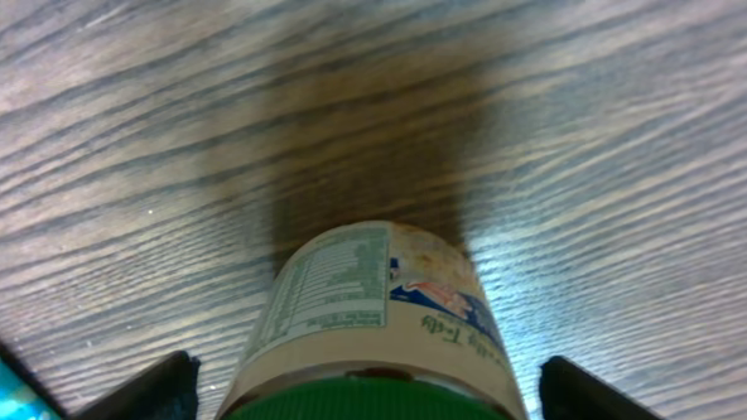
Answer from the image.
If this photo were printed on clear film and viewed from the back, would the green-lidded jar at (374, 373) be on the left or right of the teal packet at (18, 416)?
left
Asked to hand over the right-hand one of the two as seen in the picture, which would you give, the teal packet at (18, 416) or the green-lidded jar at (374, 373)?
the green-lidded jar
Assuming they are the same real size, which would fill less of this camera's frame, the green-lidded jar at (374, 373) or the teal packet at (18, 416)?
the teal packet
